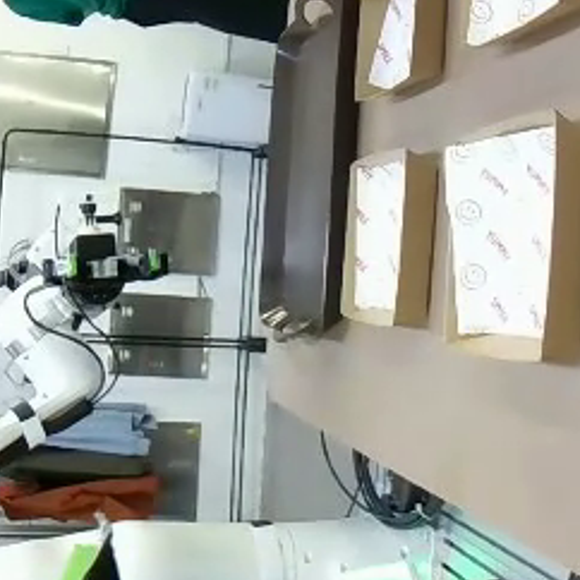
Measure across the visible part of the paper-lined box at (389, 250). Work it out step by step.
Real size ≈ 14.5 cm
Endpoints: (384, 325), (396, 153)
Size in pixels = √((396 - 384)² + (325 - 153)²) = 172 px
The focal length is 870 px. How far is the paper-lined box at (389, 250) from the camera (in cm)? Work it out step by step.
Depth = focal length × real size / size in pixels = 870 × 14.5 / 172 = 73.3 cm
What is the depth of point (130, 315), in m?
4.209
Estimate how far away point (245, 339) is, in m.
4.379
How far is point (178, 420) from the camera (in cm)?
431.0
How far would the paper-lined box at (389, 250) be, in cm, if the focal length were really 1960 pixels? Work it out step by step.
Depth = focal length × real size / size in pixels = 1960 × 14.5 / 172 = 165.2 cm
